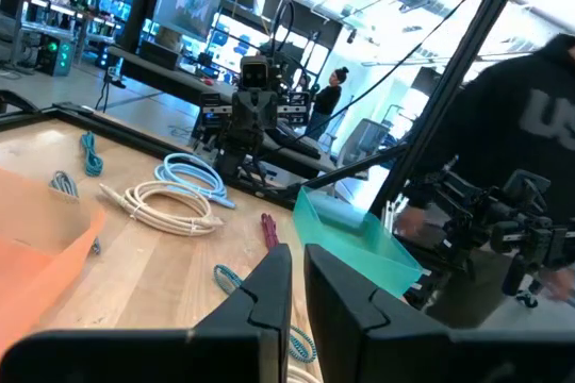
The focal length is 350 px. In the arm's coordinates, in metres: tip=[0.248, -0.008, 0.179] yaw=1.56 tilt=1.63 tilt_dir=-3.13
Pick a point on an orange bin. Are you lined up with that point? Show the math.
Orange bin: pixel (9, 232)
Where the gripper would land if it went straight down: below the image
Gap right in the image ≈ -0.210 m
Gap up in the image ≈ 0.210 m
Image right, in the arm's axes = (cos(yaw), sin(yaw)) = (cos(1.56), sin(1.56)) = (0.011, 1.000)
Image up, in the arm's axes = (-sin(yaw), cos(yaw)) = (-1.000, 0.011)
Move = gap right × image right + gap up × image up = -0.210 × (0.011, 1.000) + 0.210 × (-1.000, 0.011) = (-0.212, -0.208) m
Target = tip + move = (0.248, -0.008) + (-0.212, -0.208) = (0.036, -0.216) m
Length of the move = √((-0.212)² + (-0.208)²) = 0.297 m
Lined up (within 0.02 m)? 0.297 ≥ 0.02, so no
